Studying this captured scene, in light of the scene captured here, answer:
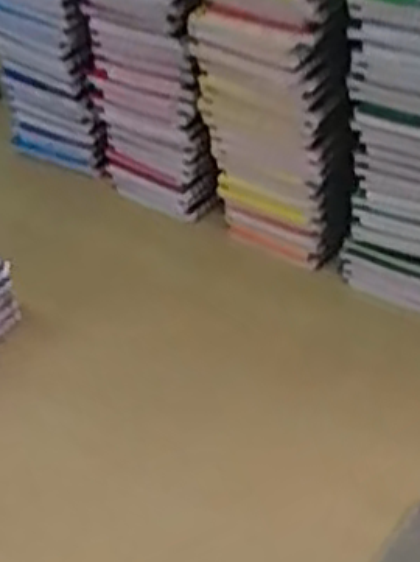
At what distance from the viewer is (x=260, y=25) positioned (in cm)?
73.3

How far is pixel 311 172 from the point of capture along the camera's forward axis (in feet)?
2.639

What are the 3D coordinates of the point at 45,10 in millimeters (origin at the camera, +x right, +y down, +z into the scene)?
(-136, -224, 920)

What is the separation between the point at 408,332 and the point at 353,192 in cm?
11.0

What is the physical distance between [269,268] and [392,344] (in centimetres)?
14.0

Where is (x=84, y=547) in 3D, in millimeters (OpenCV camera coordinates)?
(-79, 168, 653)

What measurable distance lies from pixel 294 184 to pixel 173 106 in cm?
11.8

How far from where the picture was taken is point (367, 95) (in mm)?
714

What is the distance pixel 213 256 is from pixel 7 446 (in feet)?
0.791

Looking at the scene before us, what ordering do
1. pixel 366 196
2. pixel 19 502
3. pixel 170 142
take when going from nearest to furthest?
1. pixel 19 502
2. pixel 366 196
3. pixel 170 142

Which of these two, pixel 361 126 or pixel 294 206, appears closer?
pixel 361 126

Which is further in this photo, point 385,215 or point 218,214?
point 218,214

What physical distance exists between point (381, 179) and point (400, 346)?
0.119 m

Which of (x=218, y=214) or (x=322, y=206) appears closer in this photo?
(x=322, y=206)

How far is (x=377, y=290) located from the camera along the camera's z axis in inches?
32.08

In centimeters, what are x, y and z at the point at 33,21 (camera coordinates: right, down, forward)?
(-14.8, -21.8, 93.4)

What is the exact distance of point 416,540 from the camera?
0.628 meters

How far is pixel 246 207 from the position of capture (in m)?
0.868

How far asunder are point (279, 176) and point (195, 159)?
0.092 meters

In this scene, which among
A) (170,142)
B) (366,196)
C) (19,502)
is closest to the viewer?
(19,502)

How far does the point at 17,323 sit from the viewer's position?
2.704 feet

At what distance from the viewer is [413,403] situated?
2.306 feet

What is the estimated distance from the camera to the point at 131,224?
36.38 inches
